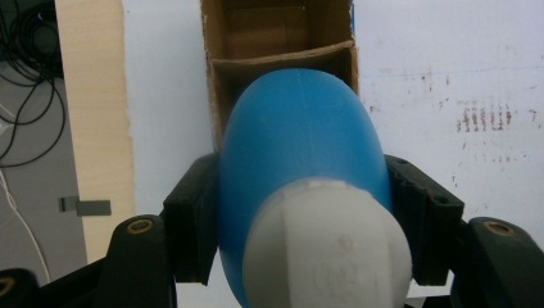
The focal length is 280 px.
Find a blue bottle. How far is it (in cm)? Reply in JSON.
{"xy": [302, 140], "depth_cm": 7.6}
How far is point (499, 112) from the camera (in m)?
0.356
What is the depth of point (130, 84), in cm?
35.0
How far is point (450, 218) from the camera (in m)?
0.070
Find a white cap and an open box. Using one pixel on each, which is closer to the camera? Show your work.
White cap: pixel (327, 249), depth ~ 5.3 cm
Open box: pixel (223, 71), depth ~ 19.9 cm
Compare the depths: 5.3 < 19.9
Closer to the camera: white cap
